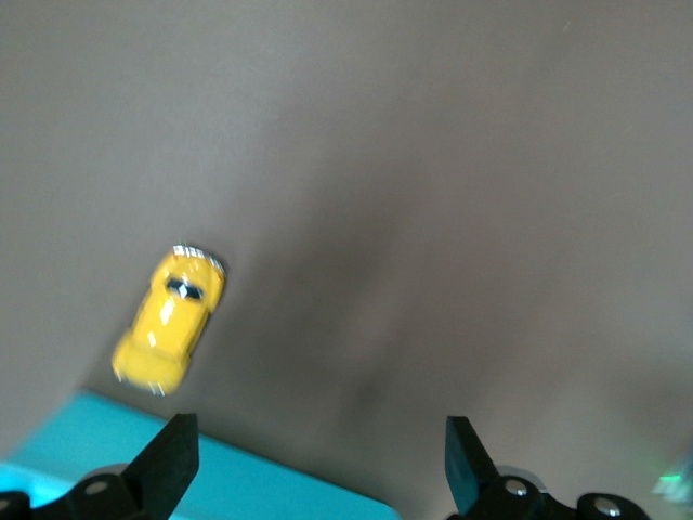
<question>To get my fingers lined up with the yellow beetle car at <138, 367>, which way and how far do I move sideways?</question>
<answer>Best guess: 5.3 in left.</answer>
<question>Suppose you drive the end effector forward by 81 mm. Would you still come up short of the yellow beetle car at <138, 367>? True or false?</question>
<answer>True</answer>
